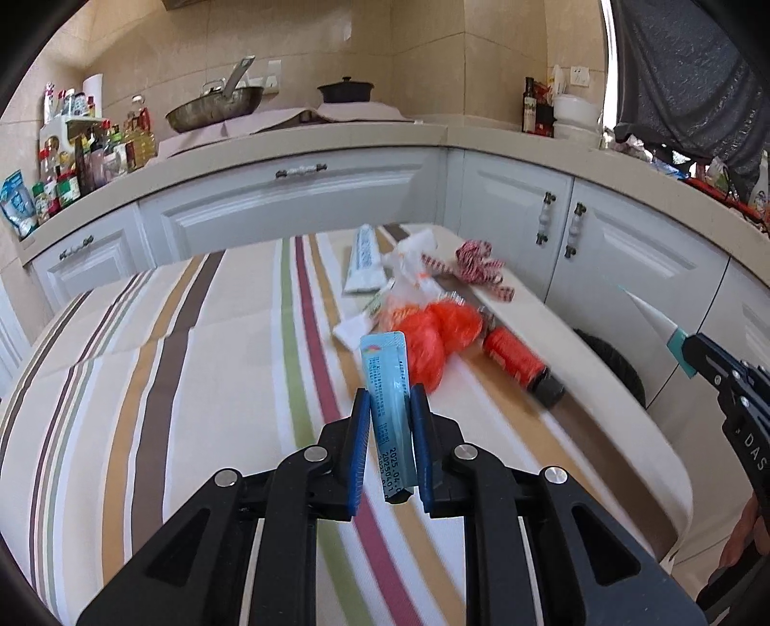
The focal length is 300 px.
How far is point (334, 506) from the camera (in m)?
0.062
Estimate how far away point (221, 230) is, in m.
0.580
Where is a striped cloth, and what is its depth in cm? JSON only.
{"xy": [172, 374], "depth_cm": 20.1}
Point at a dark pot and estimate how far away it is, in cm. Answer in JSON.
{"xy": [349, 90], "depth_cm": 72.0}
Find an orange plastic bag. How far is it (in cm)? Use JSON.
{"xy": [461, 322], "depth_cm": 20.1}
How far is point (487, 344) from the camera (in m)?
0.214
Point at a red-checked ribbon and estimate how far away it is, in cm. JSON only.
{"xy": [474, 268], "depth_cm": 30.5}
